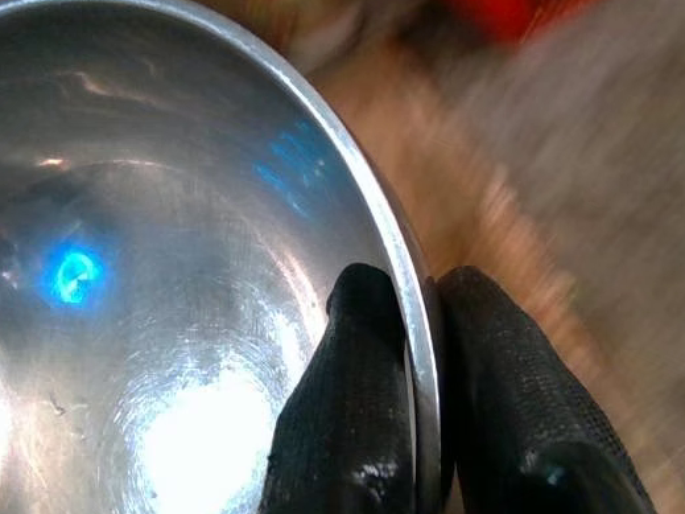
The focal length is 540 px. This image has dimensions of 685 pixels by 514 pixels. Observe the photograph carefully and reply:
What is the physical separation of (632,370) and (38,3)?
172 millimetres

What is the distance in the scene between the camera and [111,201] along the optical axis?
13.9 cm

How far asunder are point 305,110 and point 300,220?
0.116ft

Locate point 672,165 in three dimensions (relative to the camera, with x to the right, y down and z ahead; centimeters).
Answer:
(12.3, -3.4, 19.4)

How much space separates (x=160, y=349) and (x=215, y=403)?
0.020m

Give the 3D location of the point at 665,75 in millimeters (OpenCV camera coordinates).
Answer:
(141, -79, 225)

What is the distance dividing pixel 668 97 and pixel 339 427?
224mm

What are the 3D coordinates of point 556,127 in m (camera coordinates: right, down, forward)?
(0.099, -0.060, 0.242)

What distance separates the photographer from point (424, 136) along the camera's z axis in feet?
0.945

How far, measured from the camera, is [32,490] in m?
0.133

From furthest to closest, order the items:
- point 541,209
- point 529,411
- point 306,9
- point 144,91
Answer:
point 306,9 > point 541,209 > point 144,91 > point 529,411

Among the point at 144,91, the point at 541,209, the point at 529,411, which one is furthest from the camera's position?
the point at 541,209

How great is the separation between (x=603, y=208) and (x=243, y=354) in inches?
5.85

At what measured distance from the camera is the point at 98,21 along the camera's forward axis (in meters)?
0.103

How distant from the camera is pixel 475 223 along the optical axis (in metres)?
0.223

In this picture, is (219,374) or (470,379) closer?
(470,379)

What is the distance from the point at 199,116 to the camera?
0.121 metres

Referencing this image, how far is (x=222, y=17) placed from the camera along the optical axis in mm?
91

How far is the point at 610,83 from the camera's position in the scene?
24.0cm

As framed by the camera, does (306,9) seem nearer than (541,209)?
No

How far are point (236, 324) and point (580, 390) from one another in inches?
3.21

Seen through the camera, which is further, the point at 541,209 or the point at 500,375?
the point at 541,209

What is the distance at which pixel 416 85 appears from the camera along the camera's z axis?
1.086ft
